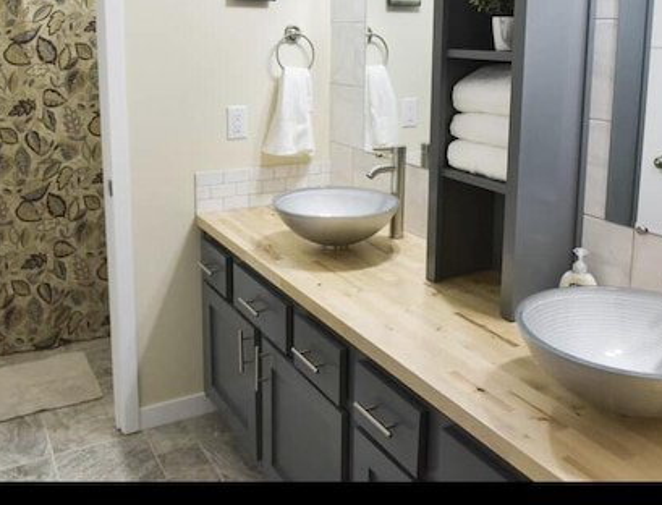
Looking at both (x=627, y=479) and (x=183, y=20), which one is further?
(x=183, y=20)

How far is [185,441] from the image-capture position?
2824mm

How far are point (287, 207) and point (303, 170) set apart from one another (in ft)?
1.64

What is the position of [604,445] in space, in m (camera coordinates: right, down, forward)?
(0.45, 0.31, 1.24)

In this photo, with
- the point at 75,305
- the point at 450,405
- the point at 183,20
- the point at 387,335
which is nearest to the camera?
the point at 450,405

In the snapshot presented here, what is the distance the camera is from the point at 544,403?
4.51 feet

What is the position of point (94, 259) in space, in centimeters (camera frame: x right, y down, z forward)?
(-115, 3, 371)

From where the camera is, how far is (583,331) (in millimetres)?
1509

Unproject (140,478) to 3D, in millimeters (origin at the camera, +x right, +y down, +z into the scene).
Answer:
(-645, 761, 2622)

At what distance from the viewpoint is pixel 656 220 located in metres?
1.59

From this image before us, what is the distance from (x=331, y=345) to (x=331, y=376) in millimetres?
77

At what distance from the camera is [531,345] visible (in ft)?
4.33

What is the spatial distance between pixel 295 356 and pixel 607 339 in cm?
86

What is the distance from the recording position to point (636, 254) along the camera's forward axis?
1.65 metres

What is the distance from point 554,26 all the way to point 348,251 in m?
0.93

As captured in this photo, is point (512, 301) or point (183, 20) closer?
point (512, 301)

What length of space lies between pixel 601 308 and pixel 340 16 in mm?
1623

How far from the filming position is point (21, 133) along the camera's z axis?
340 cm

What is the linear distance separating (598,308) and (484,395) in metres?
0.32

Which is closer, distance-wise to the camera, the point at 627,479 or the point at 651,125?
the point at 627,479

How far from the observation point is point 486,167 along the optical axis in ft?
5.91

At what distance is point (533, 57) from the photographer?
1.60m

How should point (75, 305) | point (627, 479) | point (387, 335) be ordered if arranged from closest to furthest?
point (627, 479) < point (387, 335) < point (75, 305)
